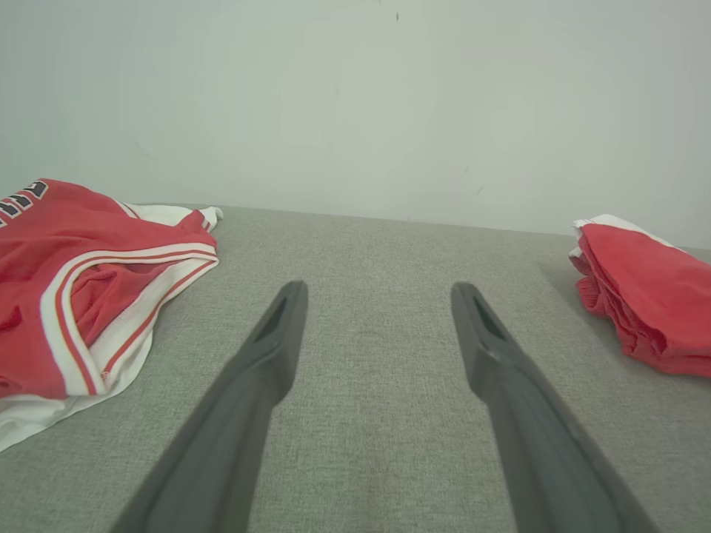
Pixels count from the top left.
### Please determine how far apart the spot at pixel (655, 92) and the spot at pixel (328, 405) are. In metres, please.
0.722 m

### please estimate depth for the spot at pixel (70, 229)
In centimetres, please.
27.6 cm

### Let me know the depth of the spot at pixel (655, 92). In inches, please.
22.1 in

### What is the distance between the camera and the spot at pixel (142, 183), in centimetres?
62.8 cm

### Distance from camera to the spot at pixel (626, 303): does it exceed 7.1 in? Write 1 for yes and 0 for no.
1

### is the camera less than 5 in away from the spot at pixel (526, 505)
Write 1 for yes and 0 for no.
1

